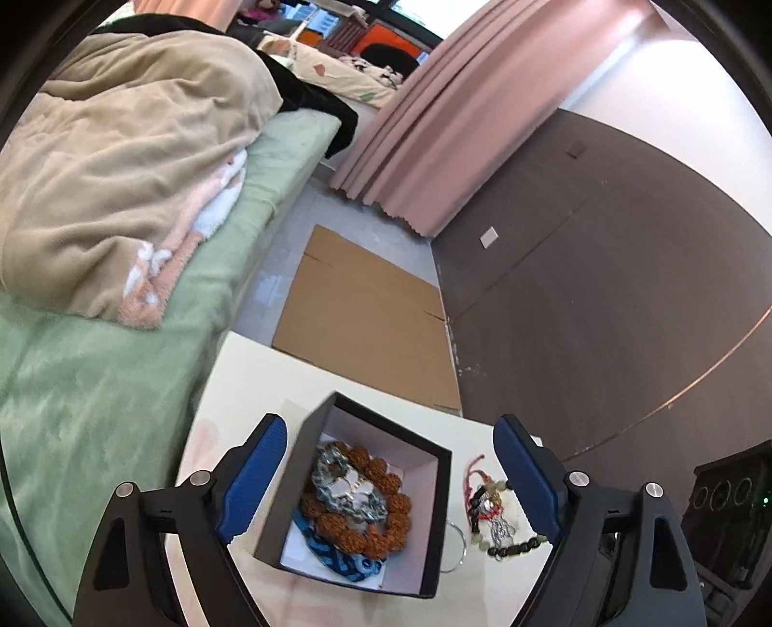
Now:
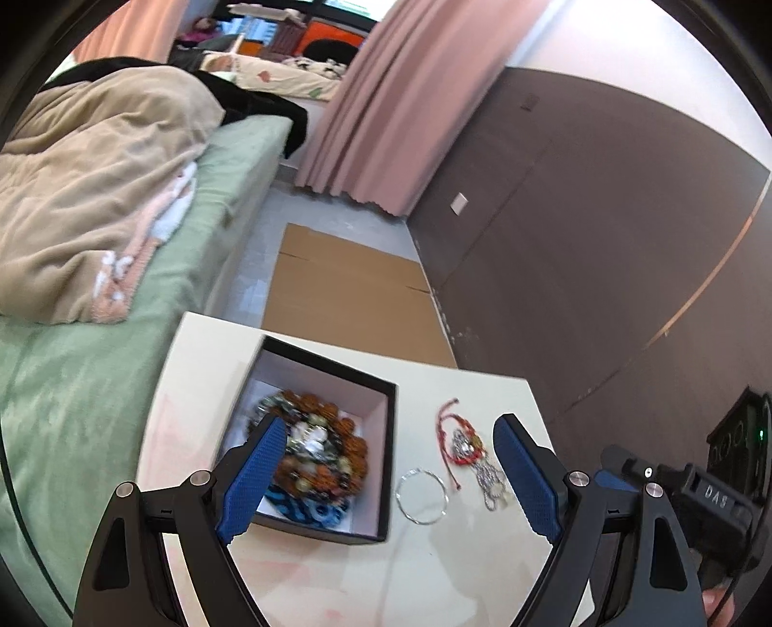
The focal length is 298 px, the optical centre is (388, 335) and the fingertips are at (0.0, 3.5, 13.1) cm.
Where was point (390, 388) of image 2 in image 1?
[443, 453]
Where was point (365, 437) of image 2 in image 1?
[409, 493]
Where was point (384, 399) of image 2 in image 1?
[434, 461]
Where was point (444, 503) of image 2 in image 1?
[463, 554]
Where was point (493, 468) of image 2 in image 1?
[505, 522]
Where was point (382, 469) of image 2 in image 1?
[430, 532]
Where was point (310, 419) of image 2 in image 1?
[360, 473]
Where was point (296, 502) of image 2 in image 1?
[342, 555]
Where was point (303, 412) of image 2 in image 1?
[354, 466]
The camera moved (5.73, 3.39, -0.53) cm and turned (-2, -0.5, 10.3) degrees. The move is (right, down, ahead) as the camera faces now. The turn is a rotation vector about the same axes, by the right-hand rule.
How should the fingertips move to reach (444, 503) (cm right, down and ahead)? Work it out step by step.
Match in image 1: (463, 554)
Lens distortion: too large to triangulate
Depth by eye ≈ 23.0 cm
Right of the camera ≈ 5.0 cm
Down from the camera ≈ 14.9 cm
Offset = (right, down, depth) − fingertips = (5.0, 14.9, 23.0) − (0.0, 3.5, 13.1) = (5.0, 11.4, 9.9) cm
Between the fingers? no
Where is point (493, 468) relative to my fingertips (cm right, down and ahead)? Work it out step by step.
Match in image 1: (505, 522)
Lens distortion: too large to triangulate
Depth by eye ≈ 27.1 cm
Right of the camera ≈ 10.8 cm
Down from the camera ≈ 13.7 cm
Offset = (right, down, depth) − fingertips = (10.8, 13.7, 27.1) − (0.0, 3.5, 13.1) = (10.8, 10.2, 14.0) cm
Between the fingers? no
